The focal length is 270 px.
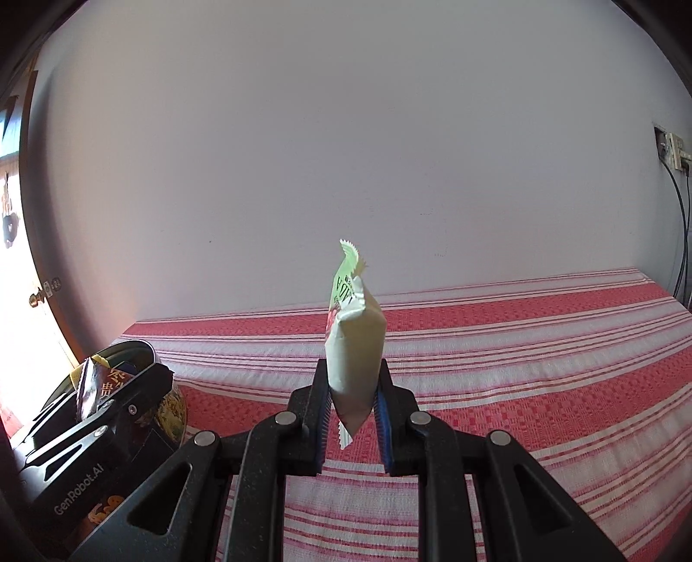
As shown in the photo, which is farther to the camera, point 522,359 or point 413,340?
point 413,340

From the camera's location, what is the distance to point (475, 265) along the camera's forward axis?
1.254 ft

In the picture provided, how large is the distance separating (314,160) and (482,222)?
0.26 m

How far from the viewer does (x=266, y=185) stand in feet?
1.21

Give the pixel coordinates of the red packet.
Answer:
(97, 385)

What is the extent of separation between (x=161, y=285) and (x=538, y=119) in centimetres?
78.1

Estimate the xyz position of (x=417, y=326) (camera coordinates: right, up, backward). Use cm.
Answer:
(8.4, -3.6, -31.9)

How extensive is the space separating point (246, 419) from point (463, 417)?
199 mm

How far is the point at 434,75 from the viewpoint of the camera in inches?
10.18

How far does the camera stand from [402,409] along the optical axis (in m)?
0.09

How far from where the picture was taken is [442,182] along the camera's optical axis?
1.095 feet

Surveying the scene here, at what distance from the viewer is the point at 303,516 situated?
13.6 cm

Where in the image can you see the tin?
[173,407]

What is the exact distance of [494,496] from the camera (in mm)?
47

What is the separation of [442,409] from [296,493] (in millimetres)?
135

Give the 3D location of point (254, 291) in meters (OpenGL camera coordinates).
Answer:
(-0.170, 0.010, -0.463)

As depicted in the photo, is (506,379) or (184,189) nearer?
(506,379)

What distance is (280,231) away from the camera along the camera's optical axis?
1.318 feet

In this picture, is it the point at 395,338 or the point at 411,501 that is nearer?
the point at 411,501
